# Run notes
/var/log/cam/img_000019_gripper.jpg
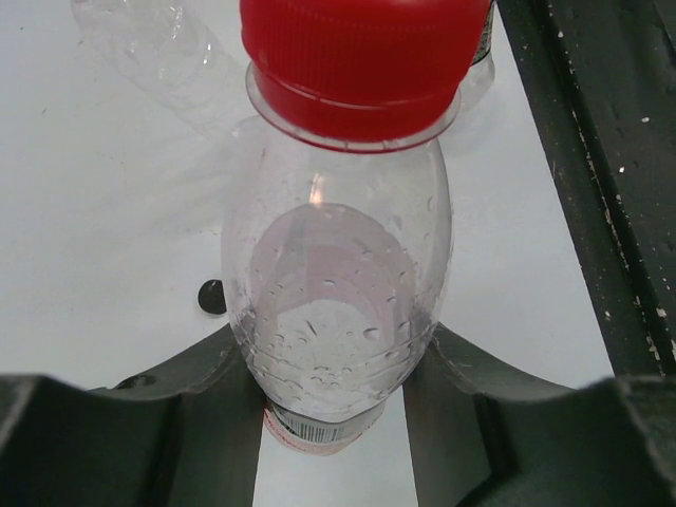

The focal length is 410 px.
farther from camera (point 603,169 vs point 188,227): Point 188,227
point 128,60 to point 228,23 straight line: 22.6 cm
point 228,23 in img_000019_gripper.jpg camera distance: 43.4 cm
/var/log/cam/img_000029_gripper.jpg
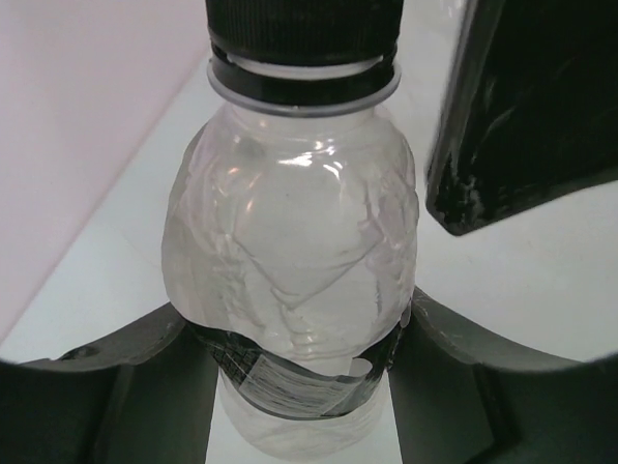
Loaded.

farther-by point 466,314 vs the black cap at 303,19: 24.2 cm
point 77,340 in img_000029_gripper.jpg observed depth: 51.8 cm
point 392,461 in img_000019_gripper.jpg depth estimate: 28.8 cm
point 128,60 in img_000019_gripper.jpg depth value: 24.8 cm
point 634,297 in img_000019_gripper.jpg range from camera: 26.1 cm
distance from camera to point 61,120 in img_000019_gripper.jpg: 49.9 cm
